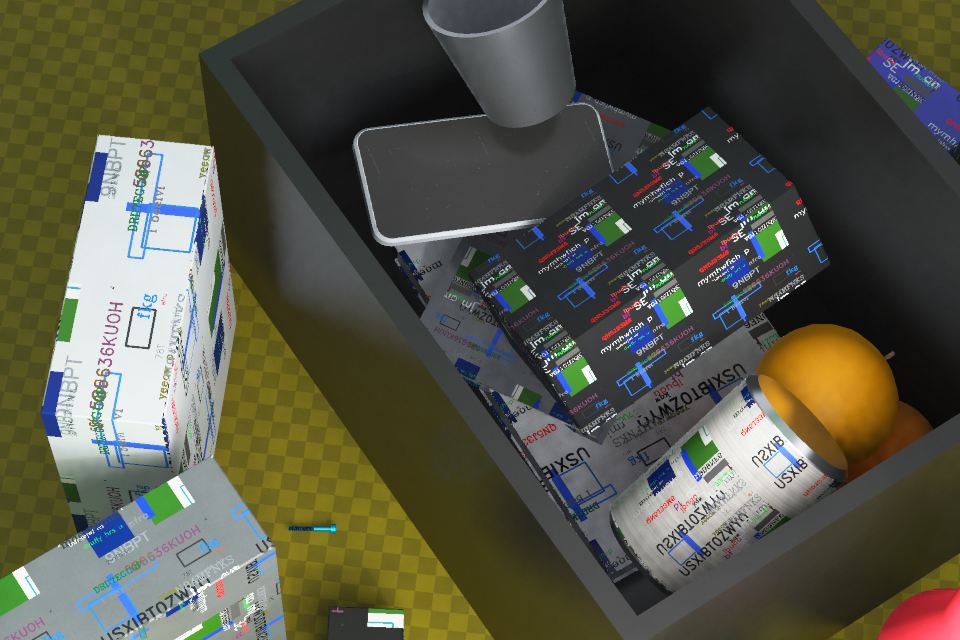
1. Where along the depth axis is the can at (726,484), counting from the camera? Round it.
Roughly 1.2 meters.
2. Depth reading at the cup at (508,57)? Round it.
Roughly 1.3 meters.
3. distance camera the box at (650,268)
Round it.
Roughly 1.3 meters.
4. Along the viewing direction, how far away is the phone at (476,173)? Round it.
Roughly 1.3 meters.
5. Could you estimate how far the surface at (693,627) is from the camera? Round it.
Roughly 1.2 meters.
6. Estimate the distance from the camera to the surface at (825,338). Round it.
Roughly 1.3 meters.
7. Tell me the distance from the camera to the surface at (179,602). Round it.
Roughly 1.2 meters.
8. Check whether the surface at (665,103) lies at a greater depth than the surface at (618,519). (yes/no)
Yes.
